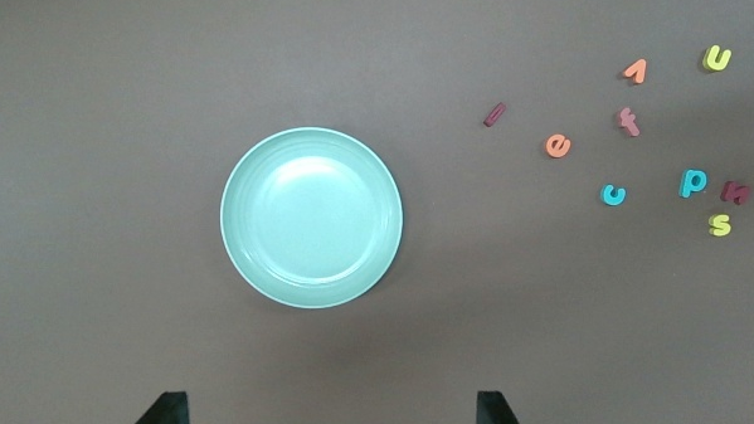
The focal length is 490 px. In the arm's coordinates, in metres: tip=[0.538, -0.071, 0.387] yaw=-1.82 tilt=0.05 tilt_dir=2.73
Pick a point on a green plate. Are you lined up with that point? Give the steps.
Green plate: pixel (312, 212)
Spot straight below the gripper: (359, 225)
Gap right in the image ~ -0.052 m
Gap up in the image ~ 0.016 m
Image right, in the arm's axes = (cos(yaw), sin(yaw)) = (cos(-1.82), sin(-1.82)) = (-0.247, -0.969)
Image up, in the arm's axes = (-sin(yaw), cos(yaw)) = (0.969, -0.247)
Move = gap right * image right + gap up * image up = -0.052 * (-0.247, -0.969) + 0.016 * (0.969, -0.247) = (0.028, 0.046) m
Goal = tip + move = (0.538, -0.071) + (0.028, 0.046) = (0.566, -0.025) m
Length of the move = sqrt(0.028**2 + 0.046**2) = 0.054 m
Lined up (within 0.02 m)? 0.054 >= 0.02, so no
